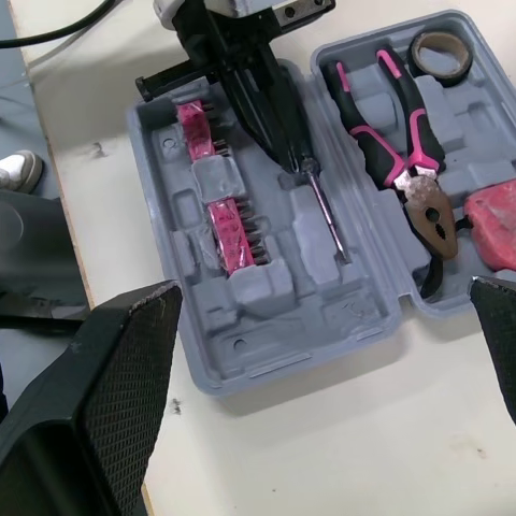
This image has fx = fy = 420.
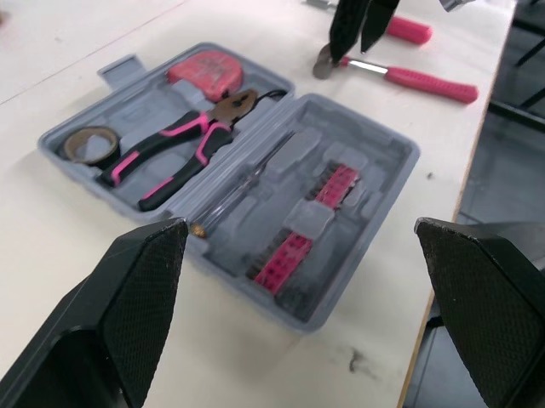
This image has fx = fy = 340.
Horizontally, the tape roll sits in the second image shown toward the left.
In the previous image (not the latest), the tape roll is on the right.
